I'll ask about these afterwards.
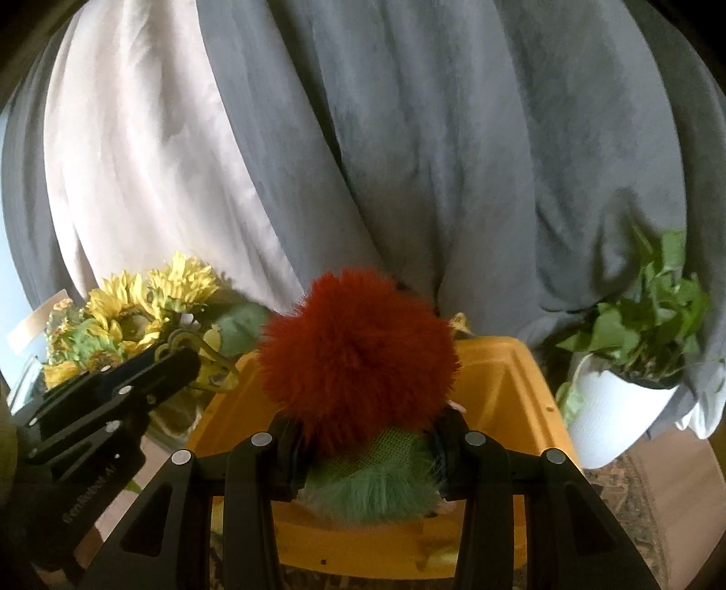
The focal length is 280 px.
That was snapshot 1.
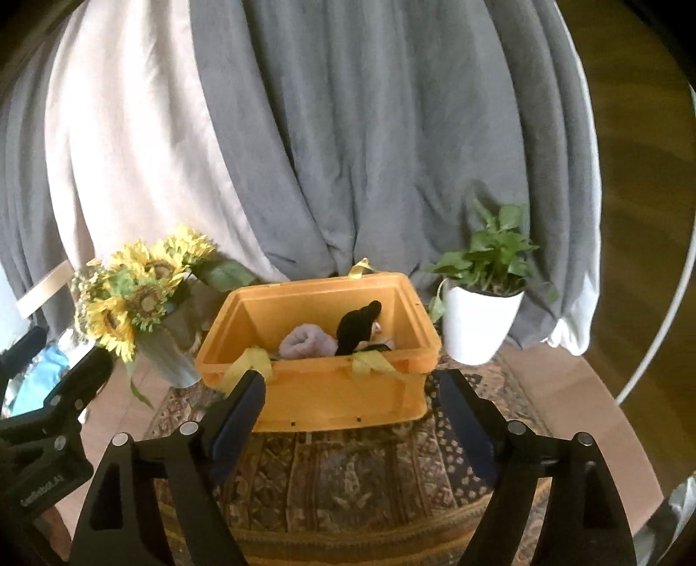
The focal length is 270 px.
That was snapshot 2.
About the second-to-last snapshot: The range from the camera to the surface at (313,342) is 3.6 in.
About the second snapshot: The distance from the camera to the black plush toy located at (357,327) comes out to 15.3 in.
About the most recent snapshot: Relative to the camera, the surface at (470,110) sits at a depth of 12.3 in.
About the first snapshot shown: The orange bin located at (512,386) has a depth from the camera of 8.7 in.
